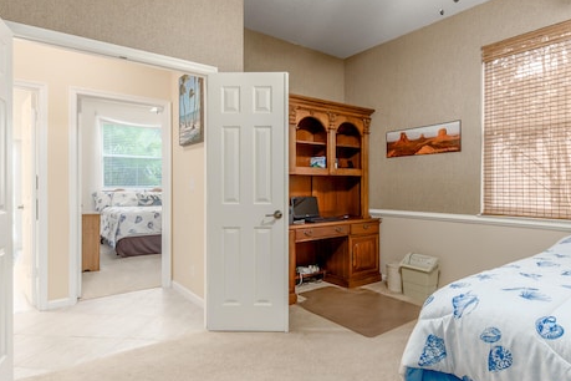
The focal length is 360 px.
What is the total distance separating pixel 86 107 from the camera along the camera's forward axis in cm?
693

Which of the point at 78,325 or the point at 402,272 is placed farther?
the point at 402,272

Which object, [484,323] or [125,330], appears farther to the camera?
[125,330]

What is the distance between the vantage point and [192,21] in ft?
9.46

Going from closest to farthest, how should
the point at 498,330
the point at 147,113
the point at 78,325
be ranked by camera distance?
the point at 498,330 < the point at 78,325 < the point at 147,113

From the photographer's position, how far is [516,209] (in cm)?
318

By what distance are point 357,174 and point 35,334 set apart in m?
3.43

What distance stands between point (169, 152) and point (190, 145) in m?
0.55

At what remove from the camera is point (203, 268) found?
3556mm

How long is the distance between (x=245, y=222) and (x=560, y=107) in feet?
9.01

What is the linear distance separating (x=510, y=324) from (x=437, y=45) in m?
3.23

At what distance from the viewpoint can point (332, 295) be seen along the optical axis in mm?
3812

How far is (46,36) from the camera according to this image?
7.55 feet

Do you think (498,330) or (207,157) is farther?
(207,157)

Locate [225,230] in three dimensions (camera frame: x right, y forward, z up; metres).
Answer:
(-0.47, 2.94, -0.32)

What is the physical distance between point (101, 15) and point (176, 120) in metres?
1.65

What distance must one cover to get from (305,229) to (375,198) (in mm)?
1214

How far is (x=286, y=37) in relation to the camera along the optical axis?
4.25m

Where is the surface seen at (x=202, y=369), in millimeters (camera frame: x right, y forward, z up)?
(-518, 2353, -1120)

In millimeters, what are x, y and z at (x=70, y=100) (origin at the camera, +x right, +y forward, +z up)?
(-2091, 3649, 884)

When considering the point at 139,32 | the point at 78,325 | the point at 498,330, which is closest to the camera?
the point at 498,330

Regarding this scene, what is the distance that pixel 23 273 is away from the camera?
468 cm

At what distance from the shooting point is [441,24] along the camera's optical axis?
12.0 ft
